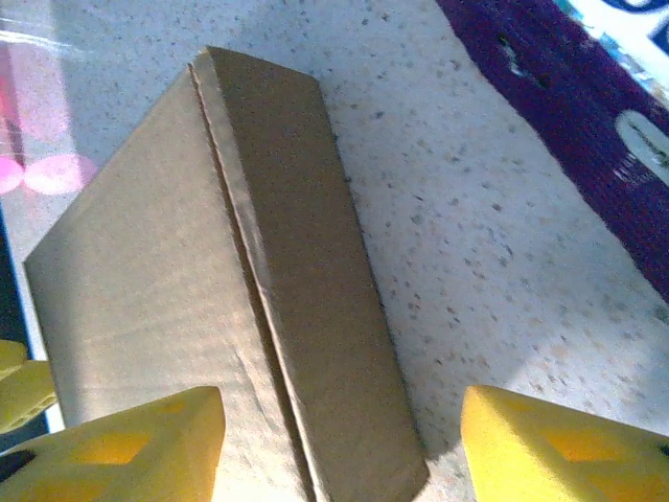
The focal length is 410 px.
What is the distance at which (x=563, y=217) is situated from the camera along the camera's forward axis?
0.364ft

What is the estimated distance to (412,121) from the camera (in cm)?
13.6

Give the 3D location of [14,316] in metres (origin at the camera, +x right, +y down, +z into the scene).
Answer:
(-0.502, 0.095, 0.631)

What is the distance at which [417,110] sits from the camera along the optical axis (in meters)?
0.134

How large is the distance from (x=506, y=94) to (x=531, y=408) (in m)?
0.083

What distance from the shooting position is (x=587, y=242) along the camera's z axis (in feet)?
0.355

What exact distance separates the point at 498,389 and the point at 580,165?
61 mm

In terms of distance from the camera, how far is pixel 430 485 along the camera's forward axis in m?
0.156

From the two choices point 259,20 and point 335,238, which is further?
point 259,20

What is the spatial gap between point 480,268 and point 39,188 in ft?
1.560

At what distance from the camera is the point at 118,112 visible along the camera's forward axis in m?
0.277

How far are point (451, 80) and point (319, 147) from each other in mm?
49

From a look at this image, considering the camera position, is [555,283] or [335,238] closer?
[555,283]

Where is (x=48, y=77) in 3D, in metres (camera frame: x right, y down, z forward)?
(-0.252, -0.156, 0.355)

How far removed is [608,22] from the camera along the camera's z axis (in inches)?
3.12

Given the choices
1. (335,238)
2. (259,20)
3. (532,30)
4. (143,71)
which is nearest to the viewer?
(532,30)

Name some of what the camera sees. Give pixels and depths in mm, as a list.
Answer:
- box [158,263]: 158 mm

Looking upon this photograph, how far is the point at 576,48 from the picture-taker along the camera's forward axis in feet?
0.287
